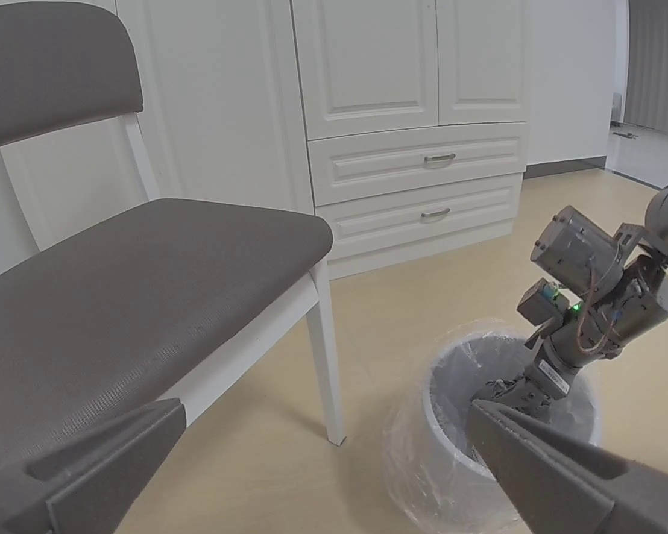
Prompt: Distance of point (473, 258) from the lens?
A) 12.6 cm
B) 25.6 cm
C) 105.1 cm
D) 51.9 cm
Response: C)

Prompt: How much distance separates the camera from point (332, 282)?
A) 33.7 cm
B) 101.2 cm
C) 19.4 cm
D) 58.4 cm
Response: B)

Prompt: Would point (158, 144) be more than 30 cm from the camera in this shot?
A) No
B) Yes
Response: B)

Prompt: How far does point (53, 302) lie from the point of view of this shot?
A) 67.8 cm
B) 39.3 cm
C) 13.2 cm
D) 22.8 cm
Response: D)

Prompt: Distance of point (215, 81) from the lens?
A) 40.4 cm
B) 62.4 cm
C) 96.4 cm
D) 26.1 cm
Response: B)

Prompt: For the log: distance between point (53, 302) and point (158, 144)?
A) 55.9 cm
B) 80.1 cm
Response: A)

